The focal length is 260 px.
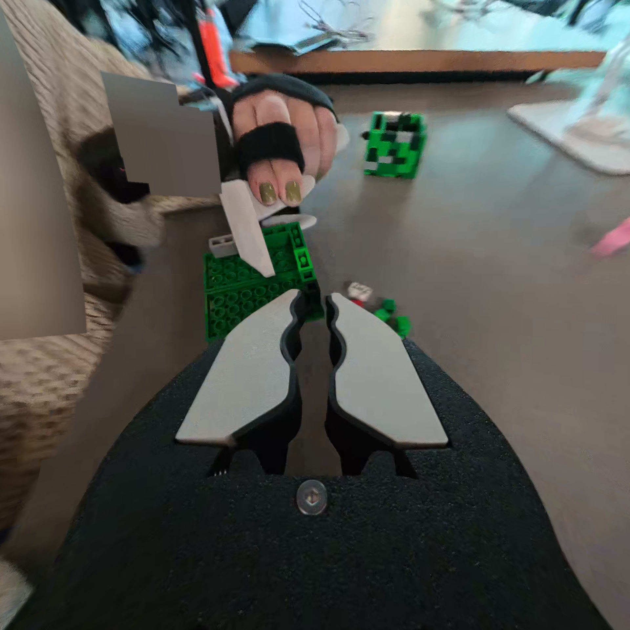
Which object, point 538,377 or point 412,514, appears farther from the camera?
point 538,377

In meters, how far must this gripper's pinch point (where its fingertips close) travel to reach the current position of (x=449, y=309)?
0.134

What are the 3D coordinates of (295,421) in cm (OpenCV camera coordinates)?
(-0.6, 3.1, 7.7)

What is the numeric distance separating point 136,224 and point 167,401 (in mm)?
367

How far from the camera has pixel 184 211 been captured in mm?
315

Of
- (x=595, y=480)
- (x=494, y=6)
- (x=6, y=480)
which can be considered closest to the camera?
(x=595, y=480)

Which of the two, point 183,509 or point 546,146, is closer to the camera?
point 183,509

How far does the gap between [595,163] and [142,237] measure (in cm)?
60.9

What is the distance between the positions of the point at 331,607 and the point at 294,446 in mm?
132

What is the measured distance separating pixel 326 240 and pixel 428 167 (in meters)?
0.200

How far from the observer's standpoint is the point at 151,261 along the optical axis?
26.0cm

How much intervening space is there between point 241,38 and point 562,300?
2.558 ft

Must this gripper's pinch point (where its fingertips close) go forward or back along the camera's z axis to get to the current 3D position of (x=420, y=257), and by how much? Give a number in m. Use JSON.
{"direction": "forward", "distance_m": 0.112}

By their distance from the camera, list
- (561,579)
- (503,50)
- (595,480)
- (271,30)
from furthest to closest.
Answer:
(271,30)
(503,50)
(595,480)
(561,579)

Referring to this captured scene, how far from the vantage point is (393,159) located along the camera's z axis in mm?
322

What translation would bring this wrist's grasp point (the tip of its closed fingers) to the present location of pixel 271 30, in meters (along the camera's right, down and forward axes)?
(-0.104, -0.667, 0.484)

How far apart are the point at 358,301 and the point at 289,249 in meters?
0.082

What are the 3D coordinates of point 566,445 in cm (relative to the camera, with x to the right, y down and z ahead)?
(15.1, 7.9, 15.9)

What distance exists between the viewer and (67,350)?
0.717 ft

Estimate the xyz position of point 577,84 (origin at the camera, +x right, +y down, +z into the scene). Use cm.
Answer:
(52.3, -45.9, 52.6)

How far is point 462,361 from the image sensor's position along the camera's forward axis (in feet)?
0.630

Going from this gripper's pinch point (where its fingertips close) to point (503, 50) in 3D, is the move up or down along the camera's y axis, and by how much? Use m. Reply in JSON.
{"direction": "up", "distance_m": 0.498}

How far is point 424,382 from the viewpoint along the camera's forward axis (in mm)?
78

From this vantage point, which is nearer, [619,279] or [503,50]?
[619,279]

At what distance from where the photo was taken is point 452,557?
42 mm

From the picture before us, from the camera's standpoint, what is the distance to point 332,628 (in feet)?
0.119

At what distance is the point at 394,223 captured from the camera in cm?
28.5
